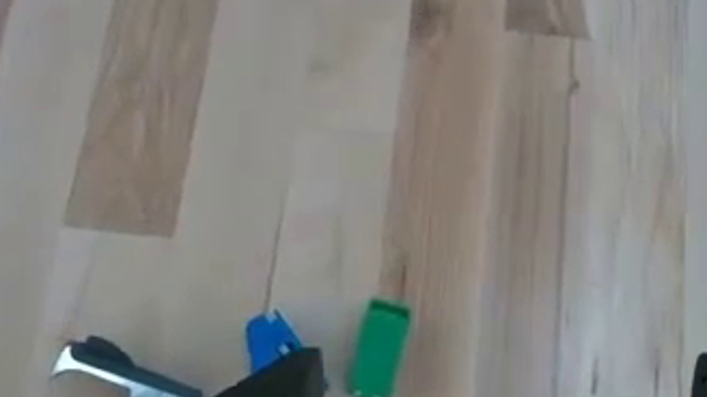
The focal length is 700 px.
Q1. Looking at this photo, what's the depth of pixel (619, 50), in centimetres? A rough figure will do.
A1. It's roughly 32cm from the lens.

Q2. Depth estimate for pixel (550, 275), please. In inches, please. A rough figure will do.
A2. 11in.

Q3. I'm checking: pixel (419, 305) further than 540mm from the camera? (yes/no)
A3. no

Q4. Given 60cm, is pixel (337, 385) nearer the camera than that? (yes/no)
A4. yes

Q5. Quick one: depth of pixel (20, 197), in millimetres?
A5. Approximately 314mm.

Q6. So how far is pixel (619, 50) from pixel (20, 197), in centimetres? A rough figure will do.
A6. Around 27cm.

